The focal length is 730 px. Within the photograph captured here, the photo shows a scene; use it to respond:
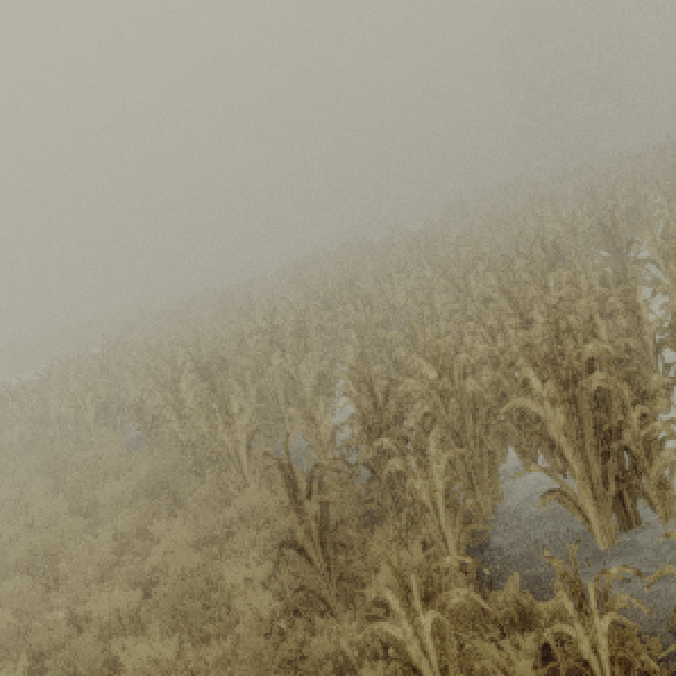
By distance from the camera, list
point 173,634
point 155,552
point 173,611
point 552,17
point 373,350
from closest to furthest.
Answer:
point 173,634
point 173,611
point 155,552
point 373,350
point 552,17

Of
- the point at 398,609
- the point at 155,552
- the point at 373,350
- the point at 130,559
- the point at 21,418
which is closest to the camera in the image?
the point at 398,609

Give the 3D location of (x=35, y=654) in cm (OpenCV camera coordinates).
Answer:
(-308, 310, 827)

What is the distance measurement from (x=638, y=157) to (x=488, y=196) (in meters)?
15.5

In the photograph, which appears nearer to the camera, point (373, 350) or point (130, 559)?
point (130, 559)

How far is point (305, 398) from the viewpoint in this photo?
12.0 metres

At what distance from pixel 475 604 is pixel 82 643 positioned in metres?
4.10

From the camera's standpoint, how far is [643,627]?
580cm

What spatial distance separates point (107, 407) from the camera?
703 inches

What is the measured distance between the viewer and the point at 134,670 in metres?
7.39

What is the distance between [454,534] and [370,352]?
15.7 ft

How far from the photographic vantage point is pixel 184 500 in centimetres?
1114

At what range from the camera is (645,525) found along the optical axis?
7.09m

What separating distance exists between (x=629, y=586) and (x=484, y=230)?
1969 cm

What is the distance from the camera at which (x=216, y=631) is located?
7482mm

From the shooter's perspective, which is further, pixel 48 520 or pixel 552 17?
pixel 552 17

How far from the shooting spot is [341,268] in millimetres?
27486

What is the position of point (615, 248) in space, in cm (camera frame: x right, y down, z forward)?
(610, -204, 1568)

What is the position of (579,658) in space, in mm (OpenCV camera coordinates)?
(1423, 1808, 4683)

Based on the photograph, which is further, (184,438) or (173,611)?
(184,438)

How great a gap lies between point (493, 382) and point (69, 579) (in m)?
5.72
